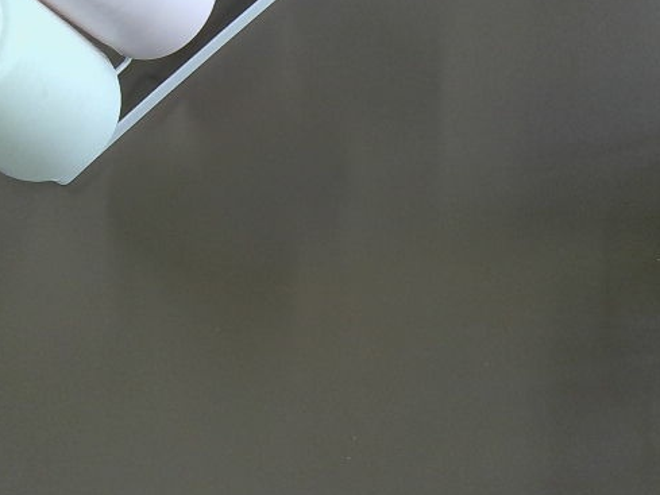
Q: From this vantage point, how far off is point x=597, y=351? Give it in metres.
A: 0.37 m
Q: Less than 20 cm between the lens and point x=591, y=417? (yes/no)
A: no
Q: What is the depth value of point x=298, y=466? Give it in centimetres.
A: 36 cm
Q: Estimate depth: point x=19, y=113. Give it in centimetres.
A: 24 cm
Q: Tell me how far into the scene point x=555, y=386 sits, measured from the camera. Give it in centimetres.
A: 37 cm
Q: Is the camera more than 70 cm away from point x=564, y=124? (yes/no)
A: no
